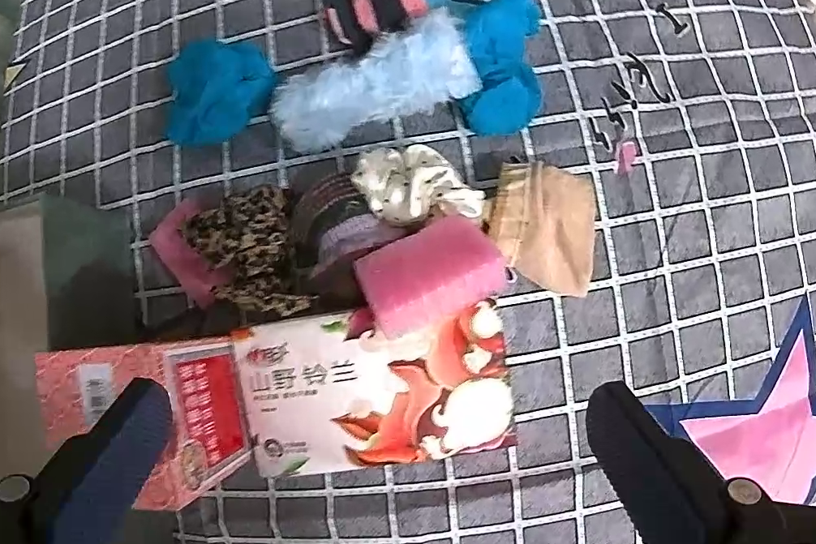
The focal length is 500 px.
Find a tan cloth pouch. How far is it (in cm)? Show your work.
Pixel: (546, 224)
Opposite edges: (536, 283), (548, 165)
Span in the image = sqrt((548 - 536)**2 + (283 - 165)**2) = 119 px
True span ~ 7.3 cm
Distance from the camera = focal length * true span / span in the image = 500 * 7.3 / 119 = 30.7 cm
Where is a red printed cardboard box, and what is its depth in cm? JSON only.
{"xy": [289, 406], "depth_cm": 26.7}
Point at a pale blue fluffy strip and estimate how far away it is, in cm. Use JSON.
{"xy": [379, 79], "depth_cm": 28.8}
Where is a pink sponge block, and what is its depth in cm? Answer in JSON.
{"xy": [431, 272], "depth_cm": 24.9}
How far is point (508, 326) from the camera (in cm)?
31.8
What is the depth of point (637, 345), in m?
0.301
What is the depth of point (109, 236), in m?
0.337
